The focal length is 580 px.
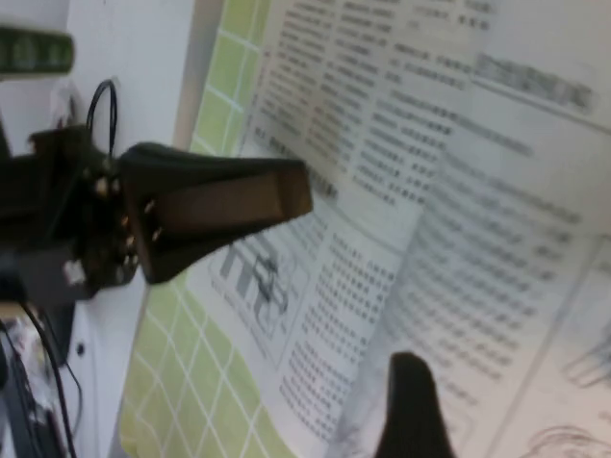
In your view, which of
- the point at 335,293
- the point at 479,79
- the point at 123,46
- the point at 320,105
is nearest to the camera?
the point at 479,79

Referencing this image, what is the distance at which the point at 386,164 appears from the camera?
0.235m

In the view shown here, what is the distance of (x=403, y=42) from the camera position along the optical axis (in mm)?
238

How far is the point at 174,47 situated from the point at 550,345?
0.456 m

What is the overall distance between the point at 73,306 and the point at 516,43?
73.1 centimetres

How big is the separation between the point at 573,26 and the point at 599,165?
0.169 ft

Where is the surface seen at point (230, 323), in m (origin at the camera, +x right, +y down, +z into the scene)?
(-0.043, 0.054, 0.332)

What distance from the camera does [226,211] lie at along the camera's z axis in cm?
24.5

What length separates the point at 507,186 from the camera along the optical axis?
17.7 centimetres

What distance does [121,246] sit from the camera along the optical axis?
0.236m

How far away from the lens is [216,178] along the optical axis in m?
0.241

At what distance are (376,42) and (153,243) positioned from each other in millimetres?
127

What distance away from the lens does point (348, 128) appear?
262mm

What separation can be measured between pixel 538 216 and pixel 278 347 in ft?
0.505

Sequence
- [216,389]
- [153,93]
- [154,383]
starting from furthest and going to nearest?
[153,93]
[154,383]
[216,389]

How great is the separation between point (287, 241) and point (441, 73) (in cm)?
11.4

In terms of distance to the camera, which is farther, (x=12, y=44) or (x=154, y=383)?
(x=154, y=383)

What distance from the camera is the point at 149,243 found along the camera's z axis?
238mm

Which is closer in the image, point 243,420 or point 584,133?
point 584,133

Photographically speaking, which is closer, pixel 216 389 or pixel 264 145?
pixel 264 145

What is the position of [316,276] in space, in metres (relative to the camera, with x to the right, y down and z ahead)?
(0.005, 0.022, 0.262)

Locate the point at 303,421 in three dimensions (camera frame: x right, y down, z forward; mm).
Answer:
(-1, 86, 258)

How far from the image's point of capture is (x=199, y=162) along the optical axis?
0.243 m
